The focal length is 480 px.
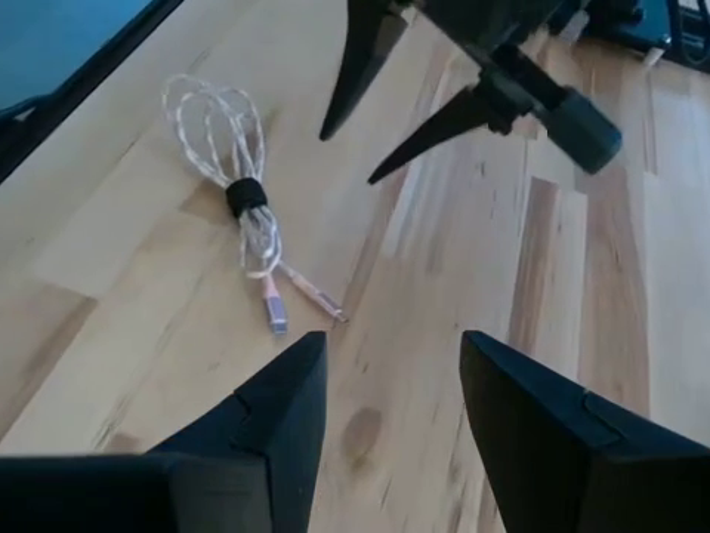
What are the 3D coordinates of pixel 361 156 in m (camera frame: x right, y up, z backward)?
(0.005, 0.078, -0.342)

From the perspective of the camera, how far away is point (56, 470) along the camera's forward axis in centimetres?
3.5

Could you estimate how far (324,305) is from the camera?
0.271 m

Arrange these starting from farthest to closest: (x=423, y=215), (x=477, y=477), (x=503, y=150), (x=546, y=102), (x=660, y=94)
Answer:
1. (x=660, y=94)
2. (x=503, y=150)
3. (x=423, y=215)
4. (x=477, y=477)
5. (x=546, y=102)

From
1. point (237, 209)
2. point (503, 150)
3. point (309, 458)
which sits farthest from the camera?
point (503, 150)

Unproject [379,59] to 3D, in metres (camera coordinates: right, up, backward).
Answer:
(0.012, 0.102, -0.237)

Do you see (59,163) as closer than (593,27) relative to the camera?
Yes

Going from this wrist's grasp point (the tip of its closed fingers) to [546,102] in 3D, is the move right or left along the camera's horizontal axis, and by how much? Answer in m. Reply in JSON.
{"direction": "right", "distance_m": 0.074}

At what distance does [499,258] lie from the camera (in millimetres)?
312

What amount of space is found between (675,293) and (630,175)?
0.105 metres

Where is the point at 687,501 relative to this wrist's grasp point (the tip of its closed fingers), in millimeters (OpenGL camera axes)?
(19, -3, 66)

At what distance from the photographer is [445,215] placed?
32.4 cm

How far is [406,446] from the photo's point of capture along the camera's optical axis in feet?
0.791

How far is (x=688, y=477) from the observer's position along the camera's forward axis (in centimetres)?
4.3

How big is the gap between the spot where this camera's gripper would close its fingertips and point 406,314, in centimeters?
17.2

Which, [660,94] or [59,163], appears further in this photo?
[660,94]

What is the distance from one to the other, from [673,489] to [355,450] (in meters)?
0.206

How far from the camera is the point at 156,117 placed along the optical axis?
332mm

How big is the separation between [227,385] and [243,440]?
194mm

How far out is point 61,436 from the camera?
0.722ft

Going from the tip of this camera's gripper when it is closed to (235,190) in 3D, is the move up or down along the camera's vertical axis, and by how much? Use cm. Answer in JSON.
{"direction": "up", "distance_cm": 6.4}

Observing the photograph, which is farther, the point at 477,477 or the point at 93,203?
the point at 93,203

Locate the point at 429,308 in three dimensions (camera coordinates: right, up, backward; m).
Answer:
(0.044, -0.025, -0.285)

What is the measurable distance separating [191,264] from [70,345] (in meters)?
0.074

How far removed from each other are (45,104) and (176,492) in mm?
371

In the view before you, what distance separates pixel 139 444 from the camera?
22.3 cm

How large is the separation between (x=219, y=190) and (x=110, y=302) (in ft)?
0.315
